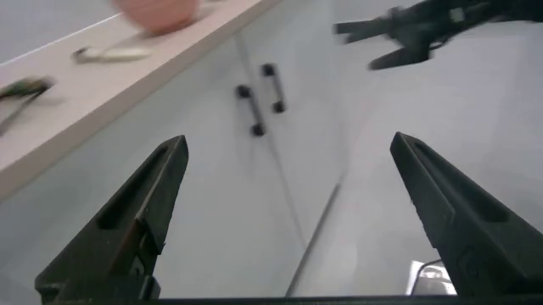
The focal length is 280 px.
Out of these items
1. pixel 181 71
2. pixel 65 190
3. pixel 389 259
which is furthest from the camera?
pixel 389 259

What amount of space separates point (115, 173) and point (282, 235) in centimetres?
46.9

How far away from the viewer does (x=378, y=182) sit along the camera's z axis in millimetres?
1123

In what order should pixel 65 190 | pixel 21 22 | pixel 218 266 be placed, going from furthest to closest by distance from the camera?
pixel 21 22 → pixel 218 266 → pixel 65 190

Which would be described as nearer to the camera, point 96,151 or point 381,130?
point 96,151

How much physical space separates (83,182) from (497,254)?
324 millimetres

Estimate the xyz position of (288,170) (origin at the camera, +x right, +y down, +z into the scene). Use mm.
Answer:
(43, 34, 670)

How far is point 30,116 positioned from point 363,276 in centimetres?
88.6

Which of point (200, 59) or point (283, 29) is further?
point (283, 29)

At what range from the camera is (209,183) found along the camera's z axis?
1.447 feet

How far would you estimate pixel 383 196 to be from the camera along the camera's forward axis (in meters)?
1.069

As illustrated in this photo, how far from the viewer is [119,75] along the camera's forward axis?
1.115 ft

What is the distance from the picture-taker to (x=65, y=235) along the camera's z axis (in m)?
0.274

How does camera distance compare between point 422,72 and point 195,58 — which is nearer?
point 195,58

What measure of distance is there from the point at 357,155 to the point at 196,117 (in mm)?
1001

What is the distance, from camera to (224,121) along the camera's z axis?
1.470 feet

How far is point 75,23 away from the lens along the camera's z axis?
0.745m

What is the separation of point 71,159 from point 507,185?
128.2cm

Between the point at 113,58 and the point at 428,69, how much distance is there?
1.799 metres

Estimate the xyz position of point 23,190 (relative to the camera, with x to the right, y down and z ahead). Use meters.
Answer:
(-0.214, 0.029, 0.239)

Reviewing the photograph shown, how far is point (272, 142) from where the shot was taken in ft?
1.929

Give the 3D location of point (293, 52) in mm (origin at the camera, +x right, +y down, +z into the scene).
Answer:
(47, -225, 601)

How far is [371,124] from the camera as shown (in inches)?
55.46
